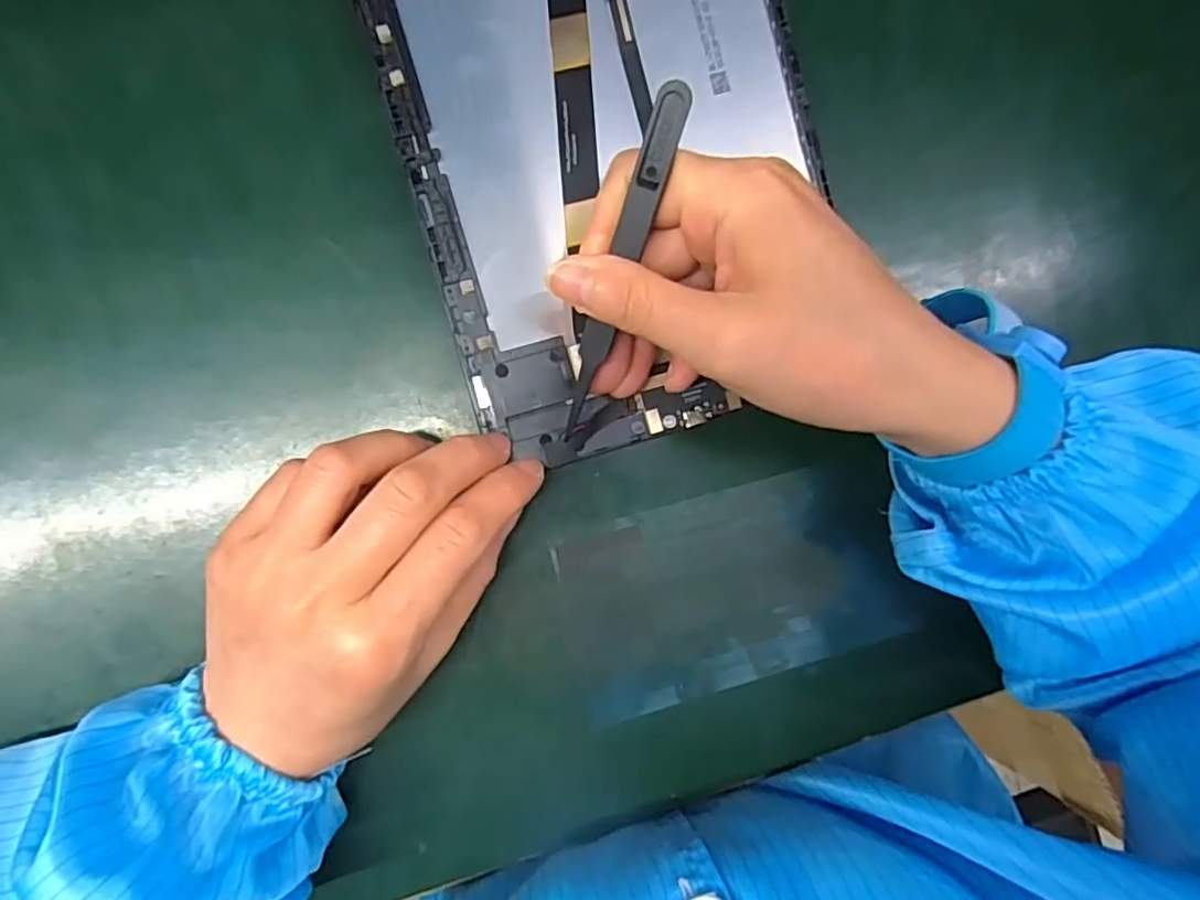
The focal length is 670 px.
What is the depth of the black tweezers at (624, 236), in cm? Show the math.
Opposite edges: (680, 81), (569, 437)
True size across the line of sight ~ 11.5 cm
Size in the image = sqrt((680 - 569)**2 + (437 - 81)**2) = 373 px
Depth = focal length * true size / size in the image = 670 * 11.5 / 373 = 20.7 cm
